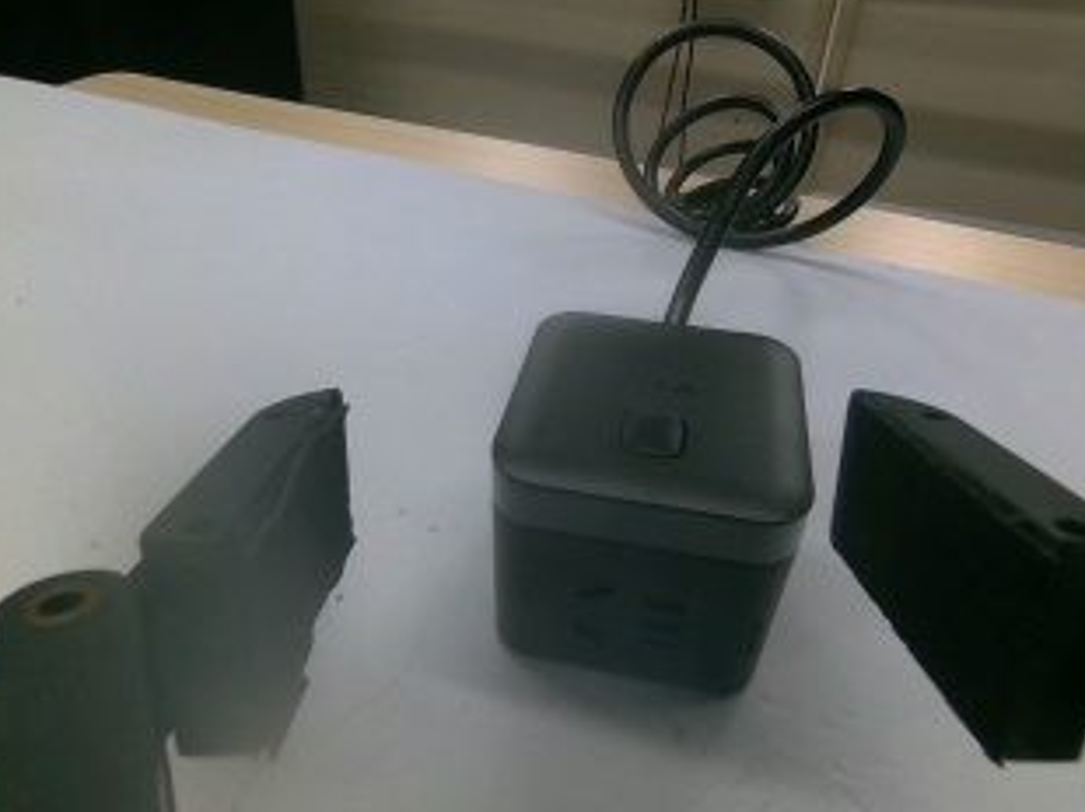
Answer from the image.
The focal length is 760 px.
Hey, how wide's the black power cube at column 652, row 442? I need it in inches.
2 inches wide.

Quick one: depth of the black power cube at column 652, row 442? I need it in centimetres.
It's about 14 centimetres away.

